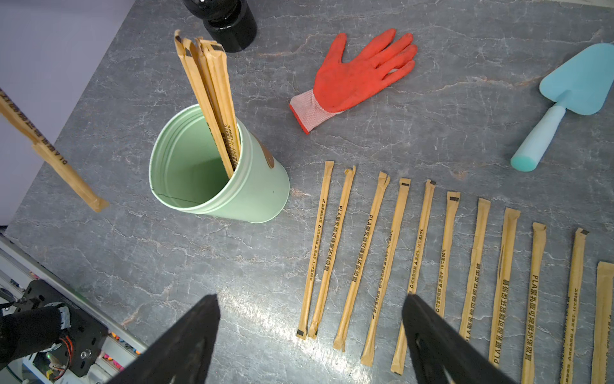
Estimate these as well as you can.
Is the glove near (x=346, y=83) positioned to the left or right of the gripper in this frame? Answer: right
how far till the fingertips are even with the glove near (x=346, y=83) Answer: approx. 32.9cm
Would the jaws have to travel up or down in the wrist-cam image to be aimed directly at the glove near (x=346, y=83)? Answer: up
